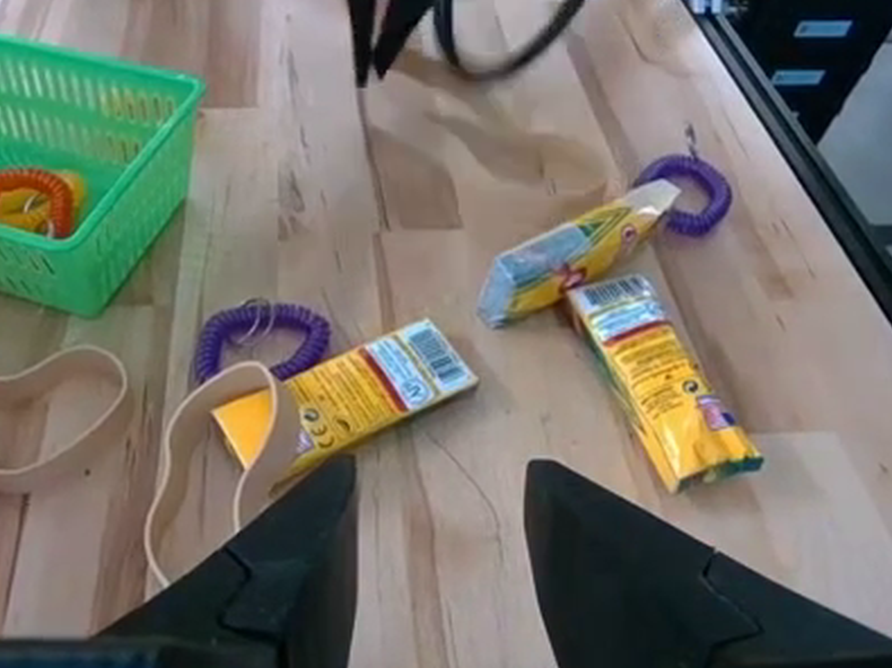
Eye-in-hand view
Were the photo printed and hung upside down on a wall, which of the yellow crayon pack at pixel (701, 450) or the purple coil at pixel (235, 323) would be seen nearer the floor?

The purple coil.

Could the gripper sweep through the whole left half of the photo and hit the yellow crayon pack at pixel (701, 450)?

No.

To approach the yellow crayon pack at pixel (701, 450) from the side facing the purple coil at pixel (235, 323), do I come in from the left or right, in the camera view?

Left.

